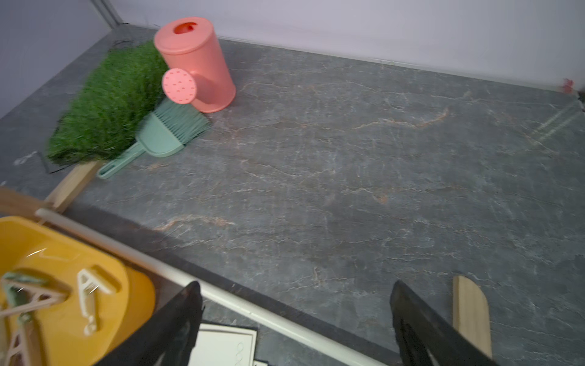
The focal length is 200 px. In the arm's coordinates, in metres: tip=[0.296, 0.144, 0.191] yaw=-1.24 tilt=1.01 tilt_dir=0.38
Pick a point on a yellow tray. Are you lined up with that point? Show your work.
Yellow tray: at (126, 309)
Where the gripper would land if lowered straight down: (304, 305)
Gap right in the image ~ -0.171 m
Gap up in the image ~ -0.007 m
Image right, in the arm's axes = (cos(yaw), sin(yaw)) = (cos(-1.24), sin(-1.24)) = (0.325, -0.946)
Image up, in the arm's axes = (-sin(yaw), cos(yaw)) = (0.946, 0.325)
Move = gap right * image right + gap up * image up = -0.171 * (0.325, -0.946) + (-0.007) * (0.946, 0.325) = (-0.062, 0.159) m
Target = tip + move = (0.296, 0.144) + (-0.062, 0.159) = (0.234, 0.303) m
Length of the move = sqrt((-0.062)**2 + 0.159**2) = 0.171 m
Lined up (within 0.02 m)? 0.171 >= 0.02, so no
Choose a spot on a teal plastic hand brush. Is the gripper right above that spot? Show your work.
Teal plastic hand brush: at (175, 123)
Where the gripper would land if lowered straight down: (304, 305)
Gap right in the image ~ -0.240 m
Gap up in the image ~ 0.275 m
Image right, in the arm's axes = (cos(yaw), sin(yaw)) = (cos(-1.24), sin(-1.24)) = (0.325, -0.946)
Image up, in the arm's axes = (-sin(yaw), cos(yaw)) = (0.946, 0.325)
Move = gap right * image right + gap up * image up = -0.240 * (0.325, -0.946) + 0.275 * (0.946, 0.325) = (0.182, 0.316) m
Target = tip + move = (0.296, 0.144) + (0.182, 0.316) = (0.478, 0.460) m
Length of the move = sqrt(0.182**2 + 0.316**2) = 0.365 m
Lined up (within 0.02 m)? 0.365 >= 0.02, so no
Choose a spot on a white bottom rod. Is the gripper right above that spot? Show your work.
White bottom rod: at (340, 352)
Where the gripper would land if lowered straight down: (304, 305)
Gap right in the image ~ 0.036 m
Gap up in the image ~ -0.039 m
Image right, in the arm's axes = (cos(yaw), sin(yaw)) = (cos(-1.24), sin(-1.24)) = (0.325, -0.946)
Image up, in the arm's axes = (-sin(yaw), cos(yaw)) = (0.946, 0.325)
Move = gap right * image right + gap up * image up = 0.036 * (0.325, -0.946) + (-0.039) * (0.946, 0.325) = (-0.025, -0.047) m
Target = tip + move = (0.296, 0.144) + (-0.025, -0.047) = (0.271, 0.097) m
Length of the move = sqrt((-0.025)**2 + (-0.047)**2) = 0.053 m
Lined up (within 0.02 m)? 0.053 >= 0.02, so no
